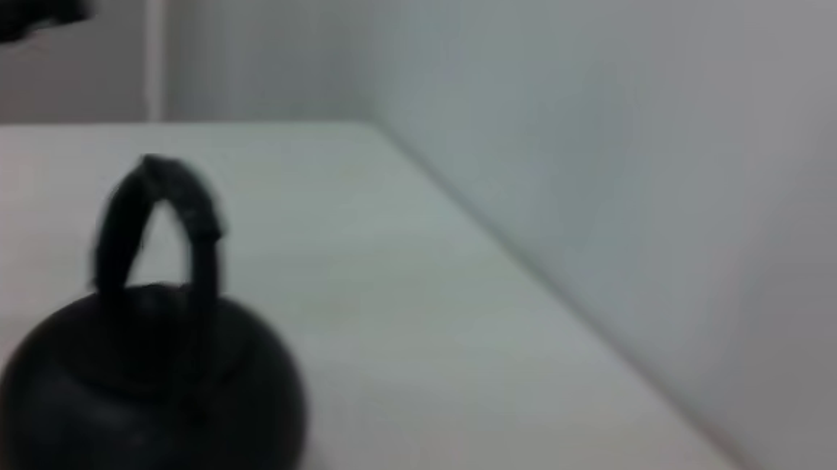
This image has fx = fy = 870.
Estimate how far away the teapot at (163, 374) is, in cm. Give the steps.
Physical size ≈ 11.1 cm
Edges: (35, 329), (306, 426)
Apparent size = √((306 − 35)² + (426 − 329)²) = 288 px
Distance = focal length × physical size / apparent size = 870 × 11.1 / 288 = 33.5 cm
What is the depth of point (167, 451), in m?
0.305
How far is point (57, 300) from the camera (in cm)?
49.3
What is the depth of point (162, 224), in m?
0.579
